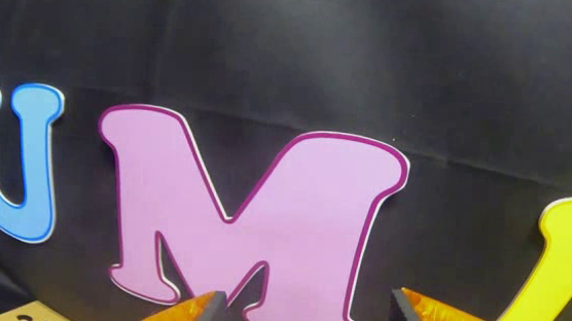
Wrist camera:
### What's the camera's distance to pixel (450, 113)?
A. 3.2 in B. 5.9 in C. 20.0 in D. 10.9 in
D

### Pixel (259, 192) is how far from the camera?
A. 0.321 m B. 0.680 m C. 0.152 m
A

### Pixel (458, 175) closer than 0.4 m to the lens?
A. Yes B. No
A

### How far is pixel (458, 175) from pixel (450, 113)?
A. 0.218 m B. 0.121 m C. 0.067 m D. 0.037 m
C

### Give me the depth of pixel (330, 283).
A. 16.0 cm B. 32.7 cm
B

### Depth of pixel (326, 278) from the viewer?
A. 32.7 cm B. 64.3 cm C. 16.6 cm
A

